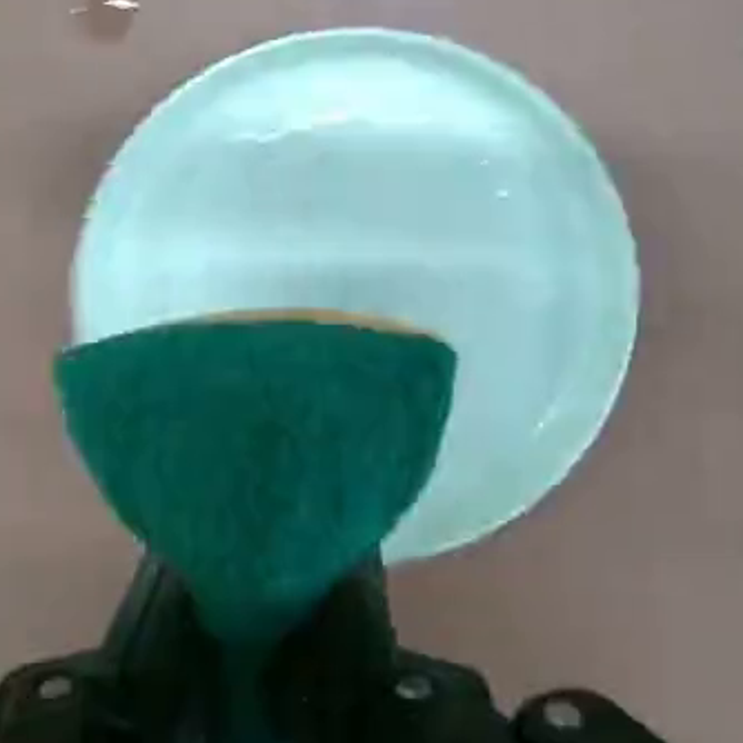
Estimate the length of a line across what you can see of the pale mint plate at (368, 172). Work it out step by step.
Actual size ≈ 17.8 cm
Opposite edges: (158, 105), (602, 424)
Size in pixels = √((602 − 158)² + (424 − 105)²) = 547 px
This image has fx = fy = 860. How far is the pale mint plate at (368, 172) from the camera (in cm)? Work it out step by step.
Distance from the camera = focal length × actual size ÷ size in pixels = 860 × 17.8 ÷ 547 = 28.0 cm
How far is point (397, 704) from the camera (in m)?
0.099
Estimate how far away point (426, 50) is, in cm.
25.9
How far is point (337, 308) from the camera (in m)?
0.297
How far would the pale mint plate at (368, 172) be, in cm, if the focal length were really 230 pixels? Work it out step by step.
Distance from the camera = focal length × actual size ÷ size in pixels = 230 × 17.8 ÷ 547 = 7.5 cm
